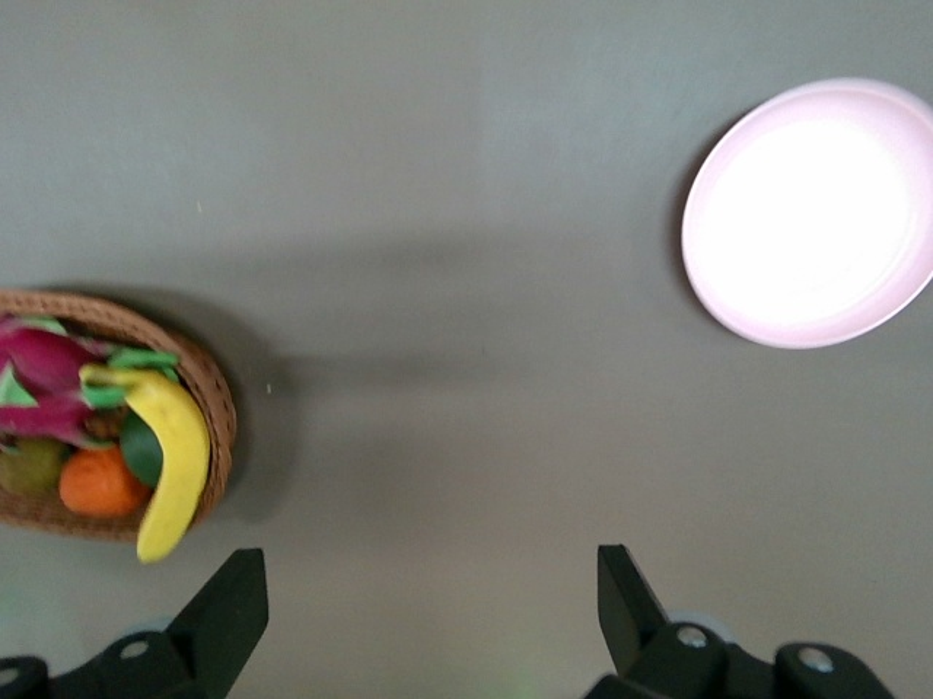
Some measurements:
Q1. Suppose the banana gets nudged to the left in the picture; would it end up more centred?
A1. No.

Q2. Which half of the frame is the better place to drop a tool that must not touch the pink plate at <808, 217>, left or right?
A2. Left.

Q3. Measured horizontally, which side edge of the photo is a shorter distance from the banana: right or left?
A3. Left.

